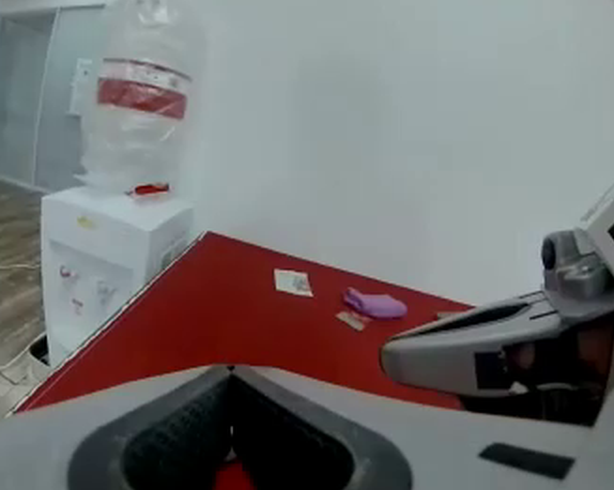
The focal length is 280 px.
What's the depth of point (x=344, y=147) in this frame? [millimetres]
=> 781
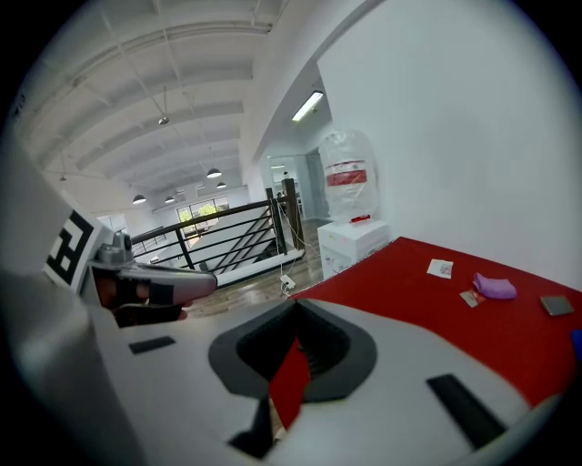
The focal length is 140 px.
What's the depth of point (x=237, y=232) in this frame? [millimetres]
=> 2582
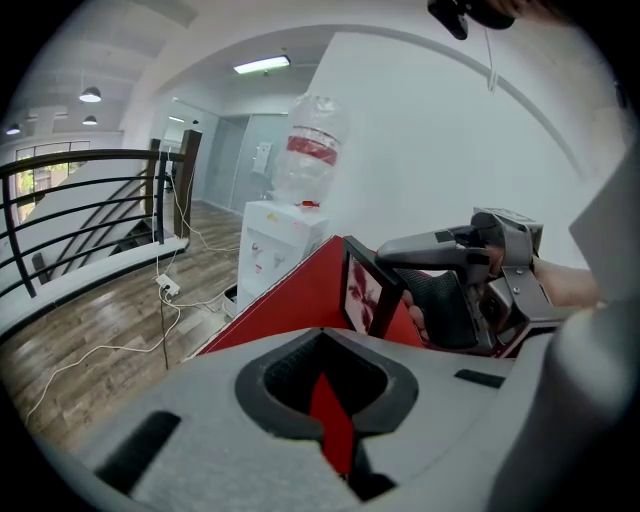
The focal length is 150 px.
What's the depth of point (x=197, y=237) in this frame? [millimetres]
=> 1785
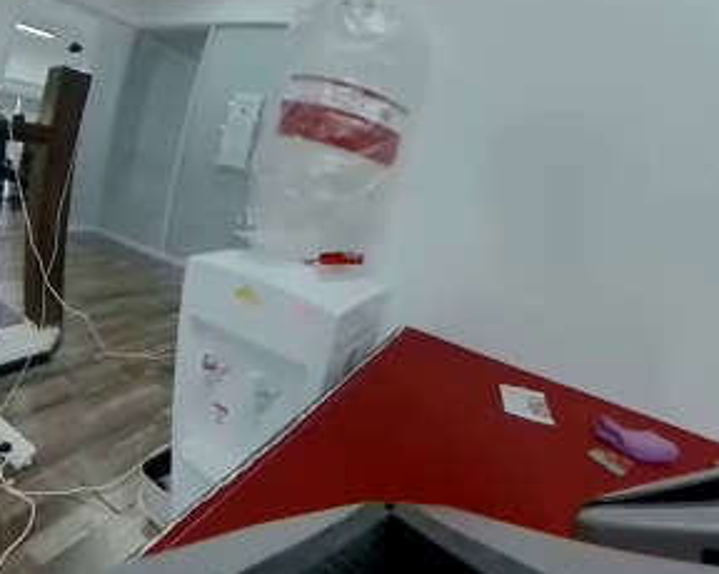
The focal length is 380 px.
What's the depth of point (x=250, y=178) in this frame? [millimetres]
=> 612
